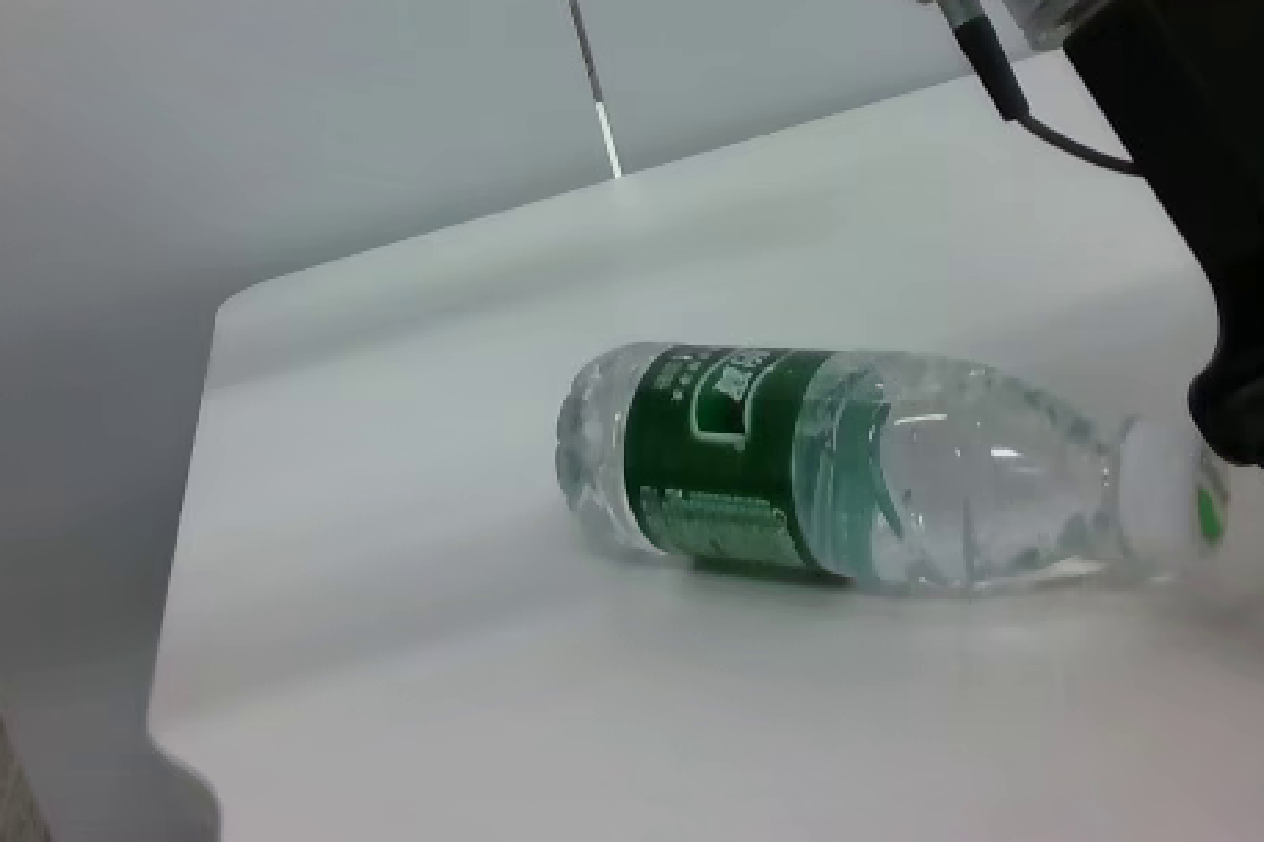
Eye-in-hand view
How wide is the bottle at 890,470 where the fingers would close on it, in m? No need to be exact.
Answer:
0.06 m
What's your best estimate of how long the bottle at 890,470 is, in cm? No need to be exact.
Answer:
18 cm
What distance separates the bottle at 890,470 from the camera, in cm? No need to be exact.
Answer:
41 cm
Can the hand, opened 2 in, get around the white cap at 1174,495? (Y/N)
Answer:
Y
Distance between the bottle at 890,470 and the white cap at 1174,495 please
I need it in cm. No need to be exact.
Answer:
7 cm
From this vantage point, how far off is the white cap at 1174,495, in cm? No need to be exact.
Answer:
38 cm
